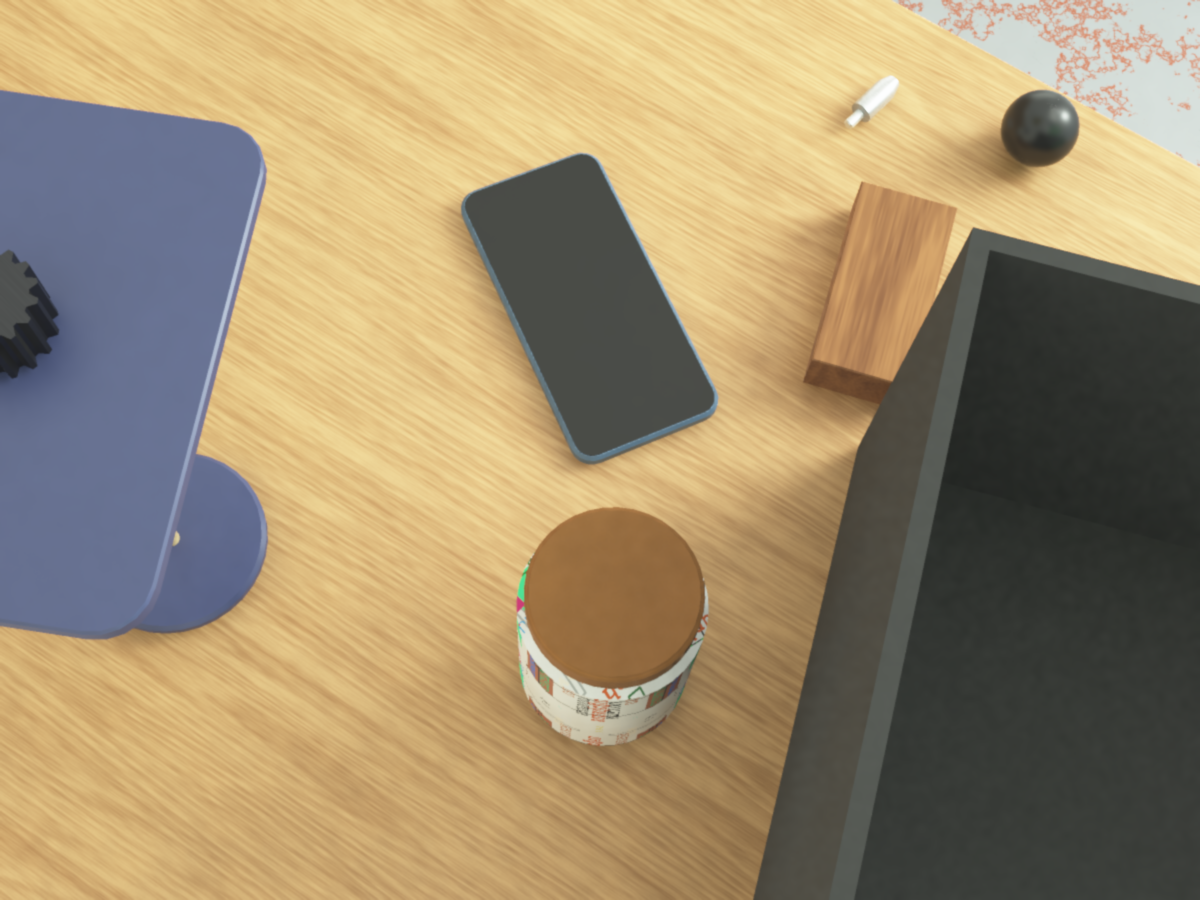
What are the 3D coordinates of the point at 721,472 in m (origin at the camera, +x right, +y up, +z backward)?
(0.059, -0.011, -0.760)

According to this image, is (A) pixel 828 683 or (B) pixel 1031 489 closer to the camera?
(A) pixel 828 683

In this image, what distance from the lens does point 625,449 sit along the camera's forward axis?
75.6 cm

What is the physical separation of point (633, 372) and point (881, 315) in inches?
4.88

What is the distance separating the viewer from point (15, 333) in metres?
0.504

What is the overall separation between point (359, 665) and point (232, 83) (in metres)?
0.325

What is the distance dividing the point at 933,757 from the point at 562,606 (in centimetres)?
21.2

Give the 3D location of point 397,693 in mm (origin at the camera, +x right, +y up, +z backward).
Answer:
(-93, -112, -716)

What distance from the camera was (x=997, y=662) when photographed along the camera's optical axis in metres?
0.728

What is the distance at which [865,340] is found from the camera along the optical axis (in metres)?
0.757

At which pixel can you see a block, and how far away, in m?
(879, 291), 0.767 m

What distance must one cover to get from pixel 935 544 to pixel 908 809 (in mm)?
127

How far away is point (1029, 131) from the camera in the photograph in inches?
31.39

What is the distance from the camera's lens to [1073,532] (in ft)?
2.468

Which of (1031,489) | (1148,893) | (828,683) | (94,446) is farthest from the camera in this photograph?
(1031,489)

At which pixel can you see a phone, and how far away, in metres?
[588,308], 0.780 metres

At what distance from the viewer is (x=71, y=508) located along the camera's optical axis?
0.507 metres

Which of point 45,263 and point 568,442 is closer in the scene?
point 45,263

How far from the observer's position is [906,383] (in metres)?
0.636
